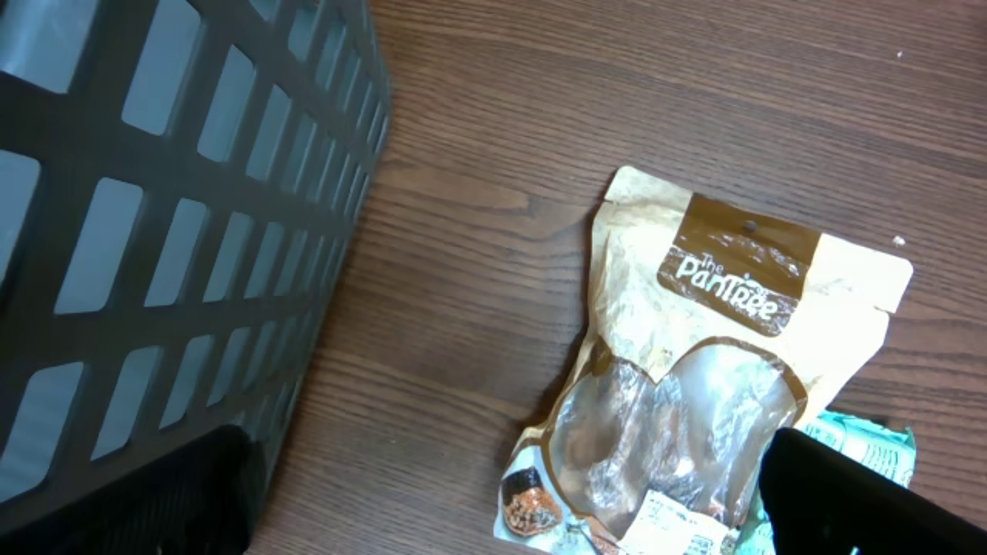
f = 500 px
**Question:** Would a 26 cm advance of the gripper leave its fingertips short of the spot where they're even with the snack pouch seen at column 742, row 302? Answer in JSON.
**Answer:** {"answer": false}

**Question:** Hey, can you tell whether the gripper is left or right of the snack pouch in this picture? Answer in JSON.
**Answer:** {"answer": "left"}

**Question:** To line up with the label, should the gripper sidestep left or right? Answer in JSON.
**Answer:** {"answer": "right"}

